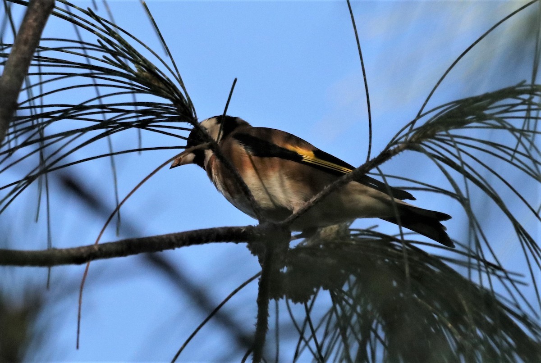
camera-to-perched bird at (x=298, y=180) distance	36.2 cm
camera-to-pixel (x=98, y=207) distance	21.6 cm
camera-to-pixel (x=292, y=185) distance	36.1 cm
